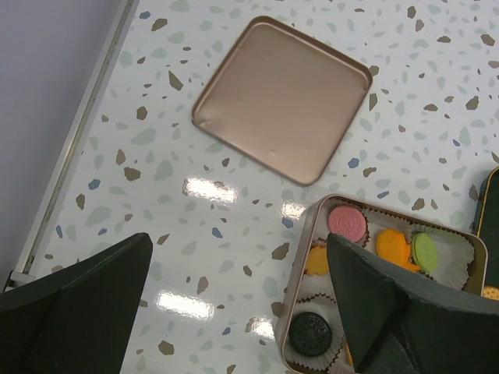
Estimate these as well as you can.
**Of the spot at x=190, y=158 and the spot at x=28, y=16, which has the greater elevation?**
the spot at x=28, y=16

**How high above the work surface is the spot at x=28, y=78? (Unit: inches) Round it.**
approximately 2 inches

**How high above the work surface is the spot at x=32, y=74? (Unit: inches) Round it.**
approximately 2 inches

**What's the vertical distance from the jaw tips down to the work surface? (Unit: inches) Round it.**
approximately 9 inches

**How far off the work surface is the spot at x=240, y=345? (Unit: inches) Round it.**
approximately 0 inches

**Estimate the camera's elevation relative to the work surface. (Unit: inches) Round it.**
approximately 15 inches

